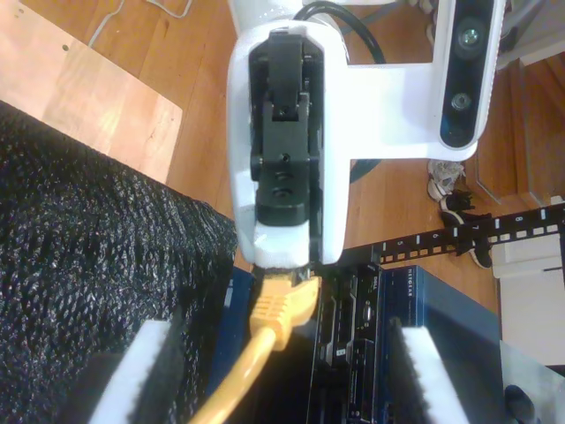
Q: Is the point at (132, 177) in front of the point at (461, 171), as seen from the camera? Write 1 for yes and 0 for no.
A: 1
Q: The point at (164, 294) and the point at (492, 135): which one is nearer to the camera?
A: the point at (164, 294)
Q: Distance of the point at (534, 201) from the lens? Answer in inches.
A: 118.2 inches
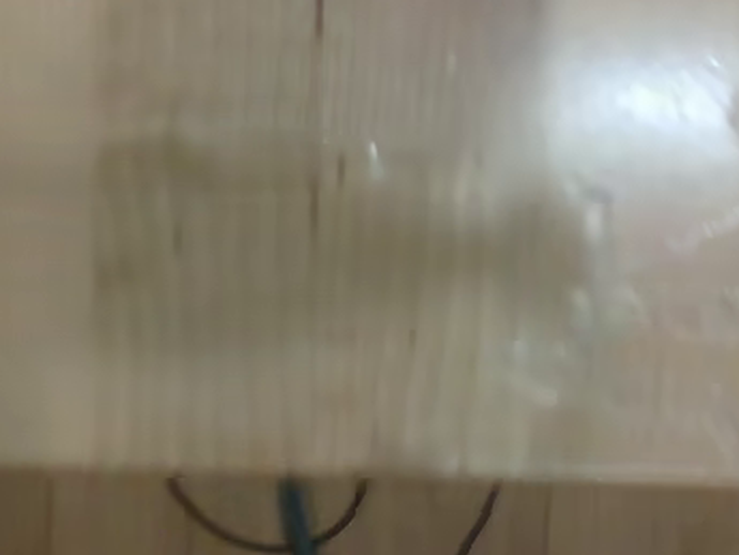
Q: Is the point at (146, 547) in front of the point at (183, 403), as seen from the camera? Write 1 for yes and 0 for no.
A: 0
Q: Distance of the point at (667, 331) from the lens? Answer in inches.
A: 10.4 inches
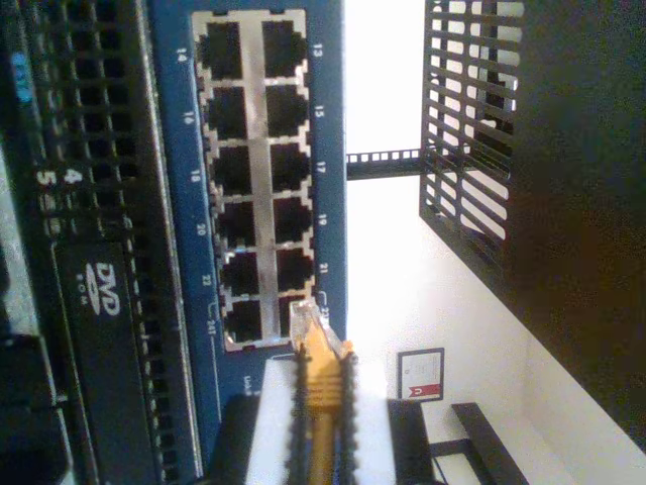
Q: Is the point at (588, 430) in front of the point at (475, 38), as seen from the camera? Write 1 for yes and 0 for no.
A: 0
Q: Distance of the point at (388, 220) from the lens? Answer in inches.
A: 147.6 inches
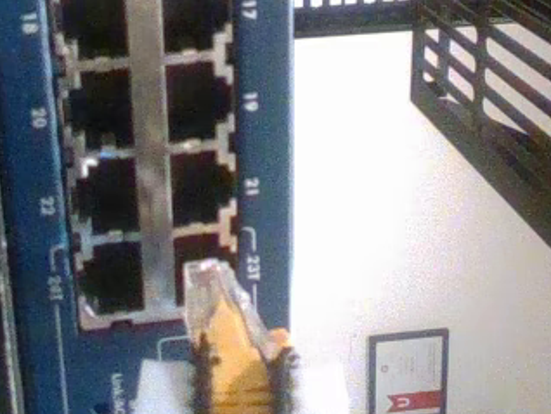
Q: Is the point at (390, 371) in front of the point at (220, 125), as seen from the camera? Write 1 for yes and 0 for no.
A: 0
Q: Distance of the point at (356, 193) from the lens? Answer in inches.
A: 157.8 inches
